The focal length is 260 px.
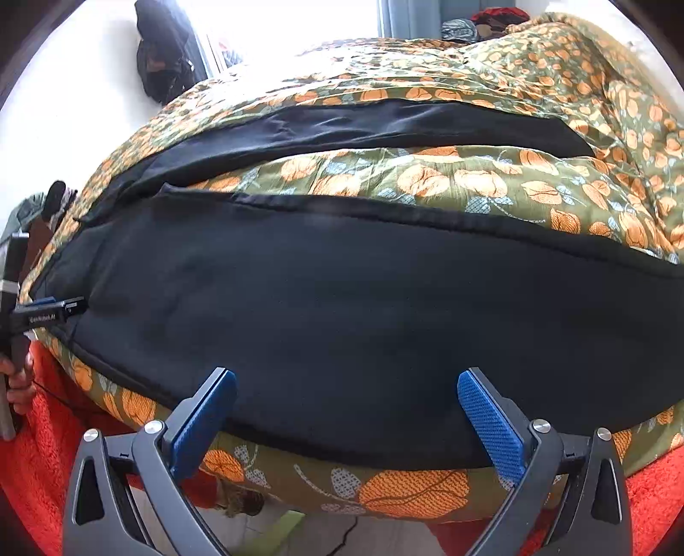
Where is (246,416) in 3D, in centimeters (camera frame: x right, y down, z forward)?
(-4.8, 5.9, 11.0)

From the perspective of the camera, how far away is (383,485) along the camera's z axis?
0.097 meters

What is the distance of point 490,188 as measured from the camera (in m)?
0.180

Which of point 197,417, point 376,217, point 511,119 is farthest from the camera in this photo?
point 511,119

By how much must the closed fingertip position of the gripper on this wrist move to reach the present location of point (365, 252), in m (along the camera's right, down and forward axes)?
(0.011, -0.062, 0.030)

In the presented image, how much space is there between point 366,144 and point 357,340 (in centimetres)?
22.2

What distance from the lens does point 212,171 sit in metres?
0.250

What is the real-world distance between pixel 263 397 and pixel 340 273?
80mm

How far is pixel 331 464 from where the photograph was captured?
4.04 inches

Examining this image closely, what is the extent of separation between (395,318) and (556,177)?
0.231 m

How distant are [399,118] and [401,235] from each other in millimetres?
235

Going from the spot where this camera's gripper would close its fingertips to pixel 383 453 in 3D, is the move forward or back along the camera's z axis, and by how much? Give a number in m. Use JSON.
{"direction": "back", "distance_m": 0.032}

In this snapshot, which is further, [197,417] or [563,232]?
[563,232]

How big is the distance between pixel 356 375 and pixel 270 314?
0.059 m

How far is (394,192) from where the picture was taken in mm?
191

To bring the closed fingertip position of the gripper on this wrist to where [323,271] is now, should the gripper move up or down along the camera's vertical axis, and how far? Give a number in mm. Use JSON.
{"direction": "up", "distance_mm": 50}

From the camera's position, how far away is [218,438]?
11.7 cm

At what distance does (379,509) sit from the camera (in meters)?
0.100

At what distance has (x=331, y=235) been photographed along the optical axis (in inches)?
6.76

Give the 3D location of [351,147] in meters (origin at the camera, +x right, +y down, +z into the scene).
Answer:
(0.005, -0.157, 0.252)

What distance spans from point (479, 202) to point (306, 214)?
132mm

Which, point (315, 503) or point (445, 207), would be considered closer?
point (315, 503)

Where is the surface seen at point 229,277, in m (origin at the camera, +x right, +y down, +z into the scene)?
(-0.077, -0.011, 0.162)

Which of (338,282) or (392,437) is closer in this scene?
(392,437)

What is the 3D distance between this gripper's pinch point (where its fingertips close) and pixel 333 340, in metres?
0.015

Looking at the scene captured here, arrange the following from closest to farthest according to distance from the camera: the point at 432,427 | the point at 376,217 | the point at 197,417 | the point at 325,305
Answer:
the point at 197,417, the point at 432,427, the point at 325,305, the point at 376,217

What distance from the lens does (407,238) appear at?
16.1 centimetres
